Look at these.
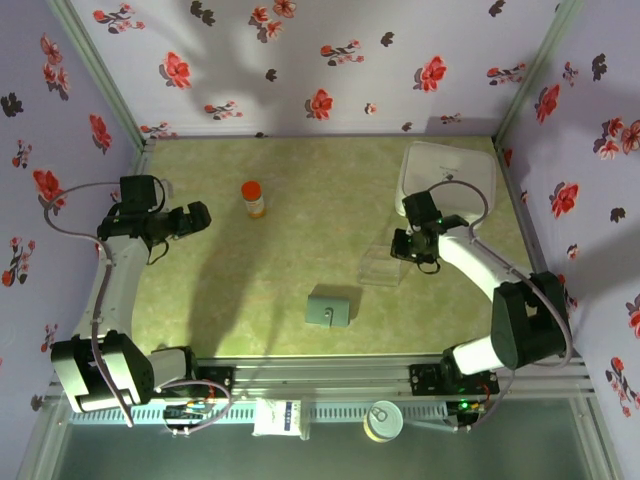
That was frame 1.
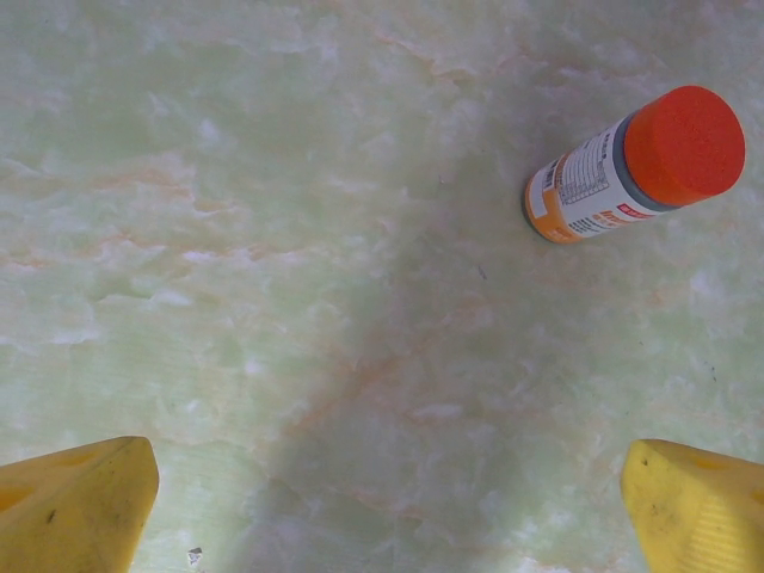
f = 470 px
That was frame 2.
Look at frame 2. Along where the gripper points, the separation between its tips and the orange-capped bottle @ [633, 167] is 0.149 metres.
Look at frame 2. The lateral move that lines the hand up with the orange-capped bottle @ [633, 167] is 0.113 metres right.
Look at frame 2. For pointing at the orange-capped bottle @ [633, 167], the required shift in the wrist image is up.
